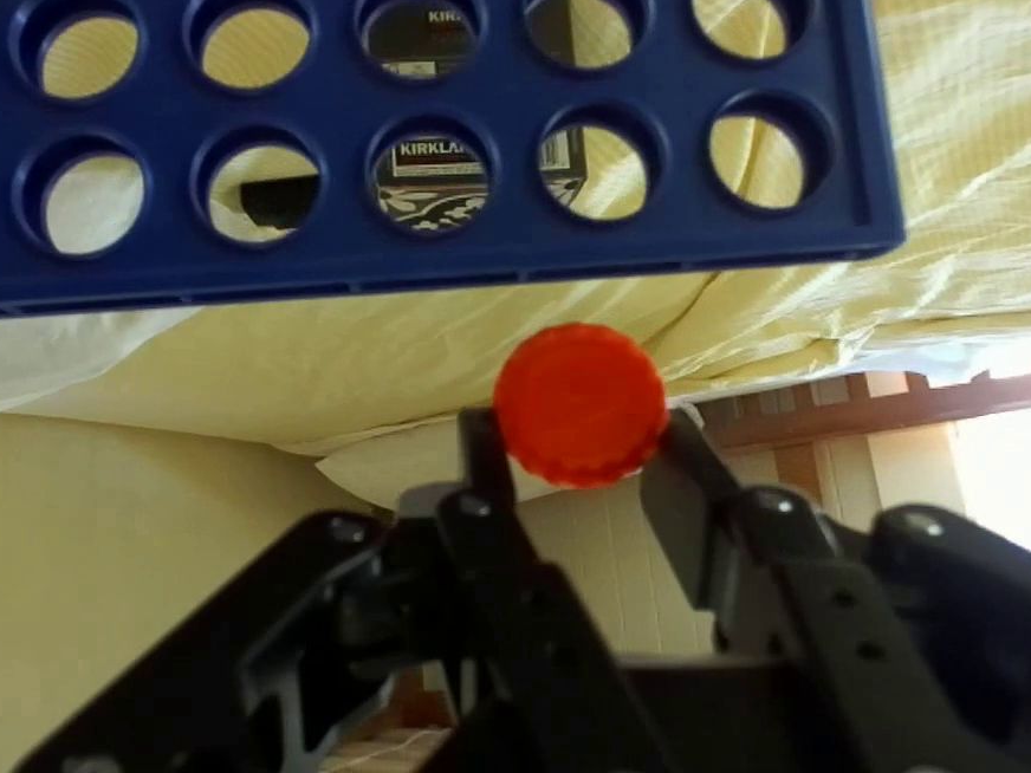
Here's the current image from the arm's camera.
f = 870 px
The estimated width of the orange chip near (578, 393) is 1.2in.
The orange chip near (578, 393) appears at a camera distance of 6.1in.
